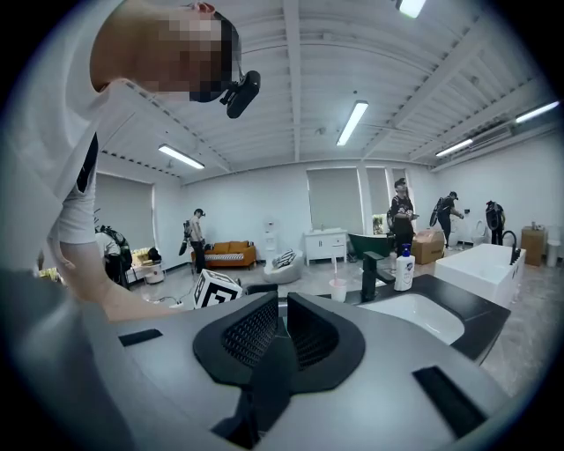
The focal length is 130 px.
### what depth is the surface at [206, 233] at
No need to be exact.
12 ft

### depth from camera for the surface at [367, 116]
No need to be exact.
6 ft

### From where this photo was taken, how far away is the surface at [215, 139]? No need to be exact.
7 ft

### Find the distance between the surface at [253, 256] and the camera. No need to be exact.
11 ft

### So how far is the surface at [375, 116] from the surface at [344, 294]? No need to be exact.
10 ft

